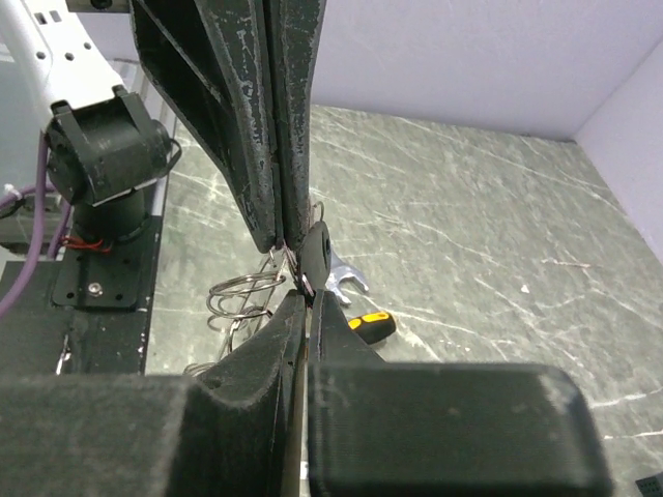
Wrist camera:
Operator: How far back is the spot at pixel (x=323, y=151) relative to the spot at pixel (x=86, y=94), as seen by the camera? No need to be exact. Reply in plain English.
Robot: Just about 0.28 metres.
Operator: How far would I have to move to get from the spot at pixel (x=86, y=94) to the spot at pixel (x=58, y=456) in a straight line? No need to be exact. Reply in plain English.
Robot: They're about 0.37 metres apart.
Operator: How far from the camera would you say the spot at pixel (x=58, y=456) is? No need to be exact. Reply in plain English.
Robot: It's 0.03 metres away.
Operator: How long would a straight line from the spot at pixel (x=232, y=91) to the spot at pixel (x=323, y=151) be? No need to be exact. Reply in plain English.
Robot: Straight line: 0.52 metres.
Operator: How distant is the spot at pixel (x=438, y=324) from the spot at pixel (x=238, y=135)? No need to be exact. Reply in plain English.
Robot: Approximately 0.41 metres.
